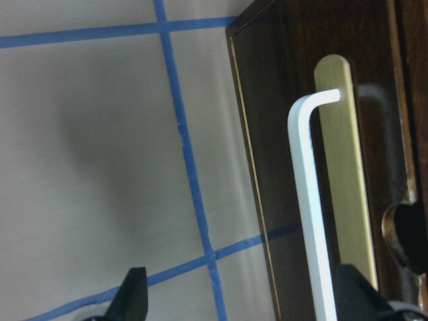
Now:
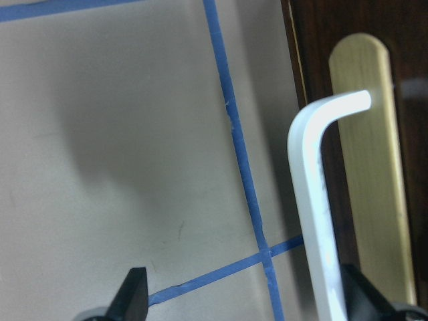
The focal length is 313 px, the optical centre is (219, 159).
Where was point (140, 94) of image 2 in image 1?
[103, 112]
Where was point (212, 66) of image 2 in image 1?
[166, 92]
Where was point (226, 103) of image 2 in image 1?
[178, 123]
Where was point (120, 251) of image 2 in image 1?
[77, 250]
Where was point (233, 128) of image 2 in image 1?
[183, 144]
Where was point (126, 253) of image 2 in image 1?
[83, 251]
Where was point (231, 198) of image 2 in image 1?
[181, 205]
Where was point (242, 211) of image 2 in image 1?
[190, 218]
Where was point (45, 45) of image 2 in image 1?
[22, 68]
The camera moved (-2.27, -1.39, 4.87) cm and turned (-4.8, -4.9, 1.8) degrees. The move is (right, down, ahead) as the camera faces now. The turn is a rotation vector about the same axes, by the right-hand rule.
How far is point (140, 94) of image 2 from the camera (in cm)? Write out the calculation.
Match in image 1: (103, 112)
Lens distortion: small
Without the rotation = (103, 112) rotated by (4.8, 4.9, -1.8) degrees = (129, 90)
Disparity in x = 129 - 140 = -11 px
Pixels from centre = 129 - 219 = -90 px
Depth = (focal length * move right - pixels from centre * move ahead) / disparity = (313 * (-2.27) - (-90) * 4.87) / (-11) = (-710.51 - (-438.3)) / (-11) = -272.21 / (-11) = 24.7 cm
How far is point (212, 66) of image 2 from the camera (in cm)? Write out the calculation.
Match in image 1: (166, 92)
Lens distortion: small
Without the rotation = (166, 92) rotated by (4.8, 4.9, -1.8) degrees = (190, 66)
Disparity in x = 190 - 212 = -22 px
Pixels from centre = 190 - 219 = -29 px
Depth = (focal length * move right - pixels from centre * move ahead) / disparity = (313 * (-2.27) - (-29) * 4.87) / (-22) = (-710.51 - (-141.23)) / (-22) = -569.28 / (-22) = 25.9 cm
